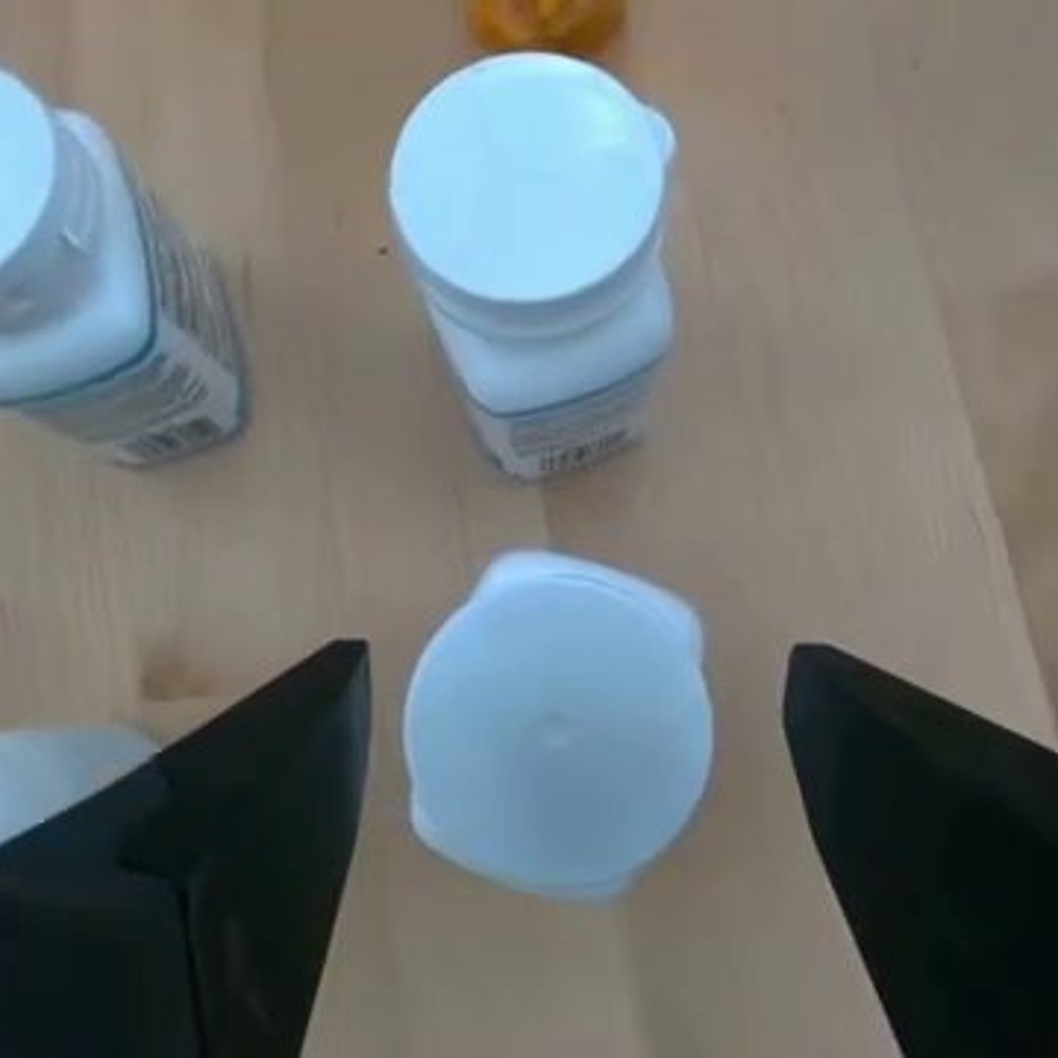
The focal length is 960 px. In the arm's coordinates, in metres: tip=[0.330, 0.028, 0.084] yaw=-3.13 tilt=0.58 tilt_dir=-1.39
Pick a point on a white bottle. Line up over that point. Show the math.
White bottle: pixel (559, 721)
Spot straight below the gripper: (581, 694)
Error right in the image ≈ -0.003 m
Error up in the image ≈ -0.004 m
Image right, in the arm's axes = (cos(yaw), sin(yaw)) = (cos(-3.13), sin(-3.13)) = (-1.000, -0.012)
Image up, in the arm's axes = (-sin(yaw), cos(yaw)) = (0.012, -1.000)
Move = error right × image right + error up × image up = -0.003 × (-1.000, -0.012) + (-0.004) × (0.012, -1.000) = (0.003, 0.004) m
Goal = tip + move = (0.330, 0.028) + (0.003, 0.004) = (0.333, 0.032) m
Distance to move = √(0.003² + 0.004²) = 0.005 m
Already lined up (within 0.02 m)? 0.005 < 0.02, so yes
